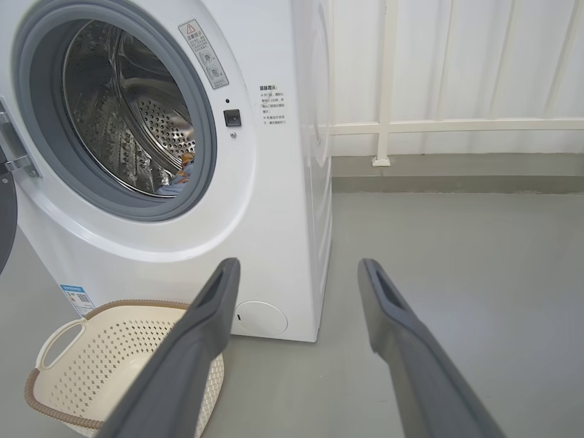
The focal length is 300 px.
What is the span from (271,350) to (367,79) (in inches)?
35.81

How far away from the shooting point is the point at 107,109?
652 mm

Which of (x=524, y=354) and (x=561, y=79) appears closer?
(x=524, y=354)

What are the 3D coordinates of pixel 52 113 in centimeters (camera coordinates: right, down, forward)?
(-38.2, -16.8, 46.1)

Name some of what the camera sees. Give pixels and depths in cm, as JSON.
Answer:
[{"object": "white rail", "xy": [477, 126], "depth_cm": 102.2}]

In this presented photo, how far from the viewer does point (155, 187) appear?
2.137 feet

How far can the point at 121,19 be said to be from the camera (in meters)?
0.34

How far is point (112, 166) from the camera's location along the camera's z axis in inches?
22.51

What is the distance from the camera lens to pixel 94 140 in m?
0.56

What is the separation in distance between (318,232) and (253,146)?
0.21m

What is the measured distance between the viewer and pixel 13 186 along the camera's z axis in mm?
463

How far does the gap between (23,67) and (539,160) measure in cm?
144.8

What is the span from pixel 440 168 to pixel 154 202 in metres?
0.96

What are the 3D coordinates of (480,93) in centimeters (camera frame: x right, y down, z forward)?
(64.2, -42.8, 100.9)

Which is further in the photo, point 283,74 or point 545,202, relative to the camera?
point 545,202

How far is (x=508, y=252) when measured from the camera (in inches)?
30.18

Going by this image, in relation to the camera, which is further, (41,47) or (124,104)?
(124,104)

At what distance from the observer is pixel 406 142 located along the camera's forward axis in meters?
1.17
